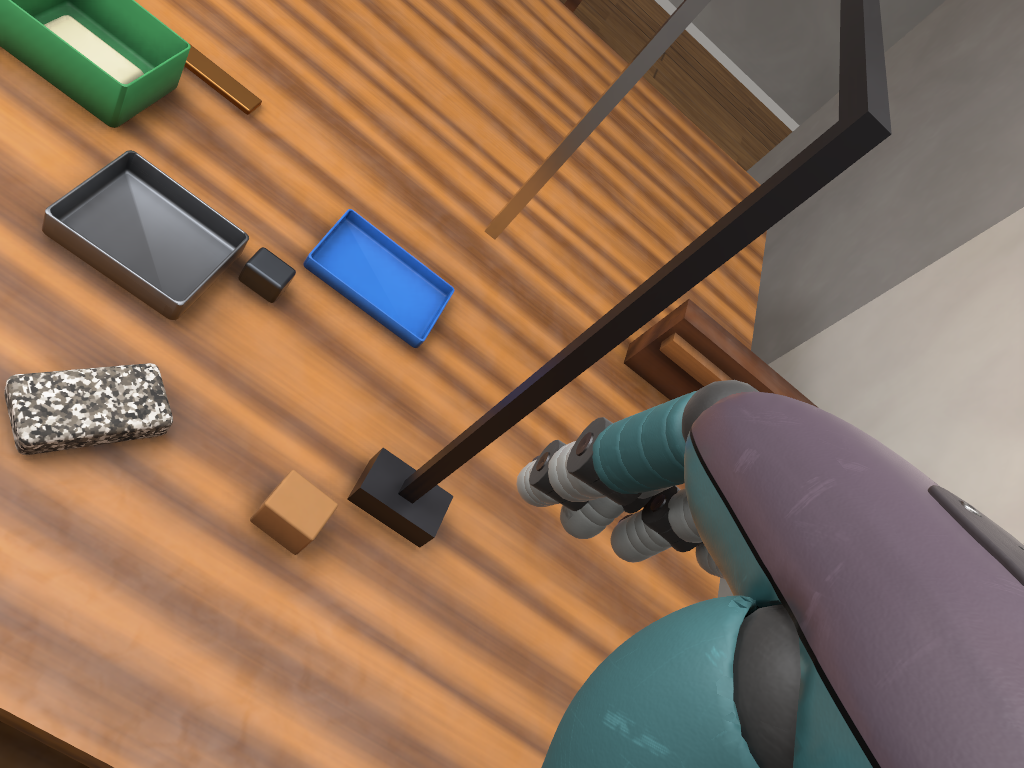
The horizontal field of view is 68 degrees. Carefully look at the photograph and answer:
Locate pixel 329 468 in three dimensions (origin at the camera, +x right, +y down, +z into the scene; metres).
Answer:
(-0.203, 0.094, 0.854)

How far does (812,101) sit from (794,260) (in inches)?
91.47

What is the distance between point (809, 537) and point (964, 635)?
0.022m

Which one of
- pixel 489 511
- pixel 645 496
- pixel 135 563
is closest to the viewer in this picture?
pixel 645 496

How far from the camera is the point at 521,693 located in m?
0.856

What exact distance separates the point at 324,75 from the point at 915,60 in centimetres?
242.3

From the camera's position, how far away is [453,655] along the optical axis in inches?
32.74

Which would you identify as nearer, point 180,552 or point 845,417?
point 180,552

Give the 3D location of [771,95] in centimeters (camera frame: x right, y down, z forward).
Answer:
(149.4, -166.1, 441.1)

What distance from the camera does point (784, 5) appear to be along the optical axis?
4084 mm

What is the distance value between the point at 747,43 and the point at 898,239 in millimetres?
2654

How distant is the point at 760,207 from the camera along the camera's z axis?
49.4 centimetres

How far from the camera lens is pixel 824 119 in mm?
3105

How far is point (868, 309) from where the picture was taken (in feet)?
6.253

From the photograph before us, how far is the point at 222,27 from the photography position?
3.583 ft

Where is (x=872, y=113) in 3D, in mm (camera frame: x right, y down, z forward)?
(206, -155, 438)

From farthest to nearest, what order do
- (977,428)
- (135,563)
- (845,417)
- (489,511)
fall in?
(845,417), (977,428), (489,511), (135,563)

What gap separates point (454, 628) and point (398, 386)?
0.991 feet

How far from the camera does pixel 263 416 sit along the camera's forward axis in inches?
33.03

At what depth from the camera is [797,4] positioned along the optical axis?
13.328 feet

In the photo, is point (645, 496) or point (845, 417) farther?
point (845, 417)

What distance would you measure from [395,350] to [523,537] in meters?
0.289

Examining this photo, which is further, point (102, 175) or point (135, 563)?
point (102, 175)
